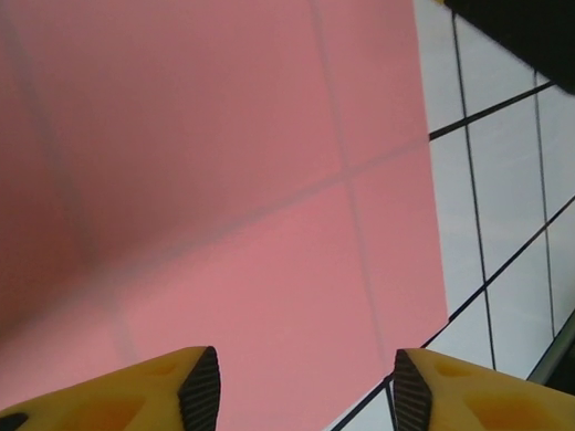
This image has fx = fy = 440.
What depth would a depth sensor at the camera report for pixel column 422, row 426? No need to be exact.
~76 millimeters
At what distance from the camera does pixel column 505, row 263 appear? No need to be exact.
~280 millimeters
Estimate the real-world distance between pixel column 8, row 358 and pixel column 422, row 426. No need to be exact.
~95 millimeters
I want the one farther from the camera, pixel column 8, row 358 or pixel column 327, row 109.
Pixel column 327, row 109
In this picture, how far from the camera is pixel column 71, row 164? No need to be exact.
~111 millimeters
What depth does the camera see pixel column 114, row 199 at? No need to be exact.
~119 millimeters
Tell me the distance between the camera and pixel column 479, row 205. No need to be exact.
~251 millimeters
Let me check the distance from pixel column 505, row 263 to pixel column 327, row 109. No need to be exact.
~184 millimeters
